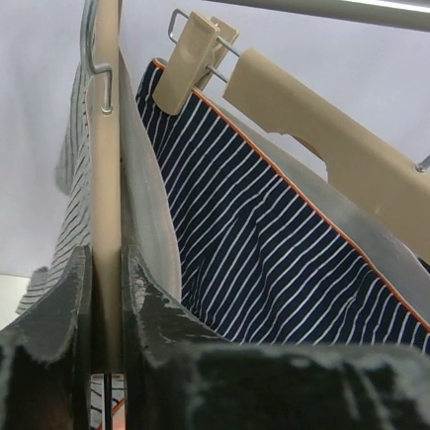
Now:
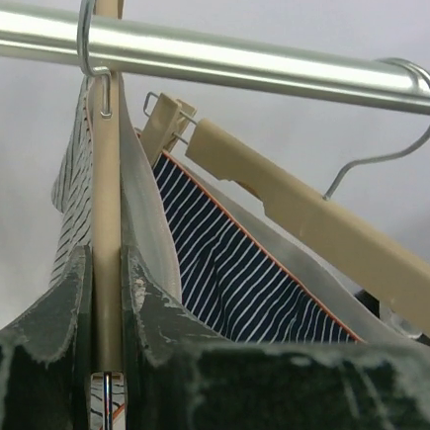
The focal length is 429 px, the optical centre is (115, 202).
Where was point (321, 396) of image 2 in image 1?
on the gripper
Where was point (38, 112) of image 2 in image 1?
[49, 37]
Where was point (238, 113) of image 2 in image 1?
[298, 36]
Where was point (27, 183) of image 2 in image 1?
[42, 121]
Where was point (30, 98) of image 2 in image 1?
[38, 20]
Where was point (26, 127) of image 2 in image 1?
[36, 55]
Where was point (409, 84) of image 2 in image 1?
out of view
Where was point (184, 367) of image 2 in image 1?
on the gripper
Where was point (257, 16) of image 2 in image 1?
out of view
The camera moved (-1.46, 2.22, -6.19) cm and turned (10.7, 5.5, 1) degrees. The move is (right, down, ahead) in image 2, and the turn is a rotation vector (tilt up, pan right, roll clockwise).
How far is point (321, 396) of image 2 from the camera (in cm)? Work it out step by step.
Match in image 1: it moves with the camera, so can't triangulate
Depth ≈ 3.2 cm
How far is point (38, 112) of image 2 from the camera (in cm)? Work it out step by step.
Match in image 1: (49, 37)
Lens distortion: small
Corrected for the turn = (49, 37) rotated by (-10.7, -5.5, -1) degrees = (8, 123)
Parallax in x = 8 - 38 = -30 px
Pixels from centre = 8 - 115 = -107 px
Depth = (focal length * move right - pixels from centre * move ahead) / parallax = (429 * (-1.46) - (-107) * (-6.19)) / (-30) = (-626.34 - 662.33) / (-30) = -1288.67 / (-30) = 43.0 cm
